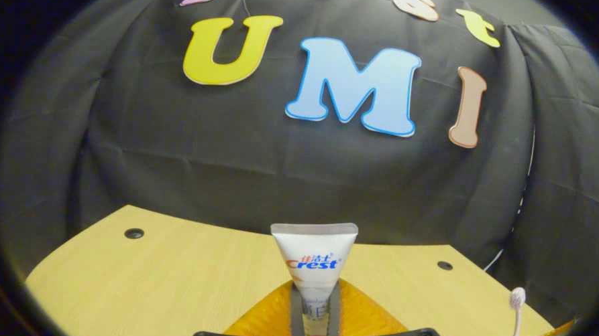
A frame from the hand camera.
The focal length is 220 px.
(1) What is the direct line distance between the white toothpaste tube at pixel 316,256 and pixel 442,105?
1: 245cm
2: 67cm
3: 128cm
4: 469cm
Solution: 2
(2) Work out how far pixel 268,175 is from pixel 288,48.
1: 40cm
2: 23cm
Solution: 1
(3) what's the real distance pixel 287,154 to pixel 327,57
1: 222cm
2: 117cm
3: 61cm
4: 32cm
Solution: 4
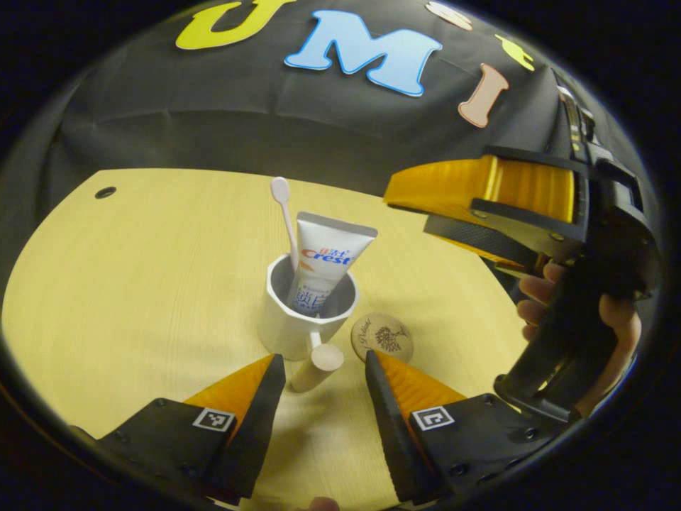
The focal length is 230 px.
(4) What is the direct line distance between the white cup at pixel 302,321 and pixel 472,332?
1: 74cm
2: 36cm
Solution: 2
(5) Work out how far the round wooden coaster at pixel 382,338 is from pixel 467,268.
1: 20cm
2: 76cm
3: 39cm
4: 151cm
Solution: 3
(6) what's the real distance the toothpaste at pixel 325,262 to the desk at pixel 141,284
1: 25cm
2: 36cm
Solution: 1
